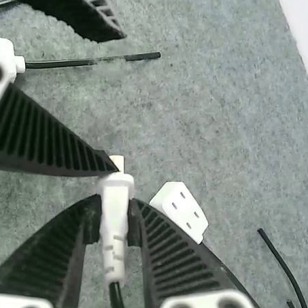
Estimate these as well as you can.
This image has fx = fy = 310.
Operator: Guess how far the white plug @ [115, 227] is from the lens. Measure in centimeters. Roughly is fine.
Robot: 12 centimeters from the camera.
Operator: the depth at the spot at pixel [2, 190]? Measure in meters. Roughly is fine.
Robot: Looks like 0.20 meters.
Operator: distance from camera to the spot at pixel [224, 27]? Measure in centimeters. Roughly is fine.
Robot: It's about 36 centimeters away.
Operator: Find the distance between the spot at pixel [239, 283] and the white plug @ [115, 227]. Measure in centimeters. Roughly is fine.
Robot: Around 21 centimeters.
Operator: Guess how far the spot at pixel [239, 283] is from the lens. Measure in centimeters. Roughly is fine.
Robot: About 28 centimeters.
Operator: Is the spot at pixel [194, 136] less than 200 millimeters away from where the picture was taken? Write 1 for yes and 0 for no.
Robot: 0
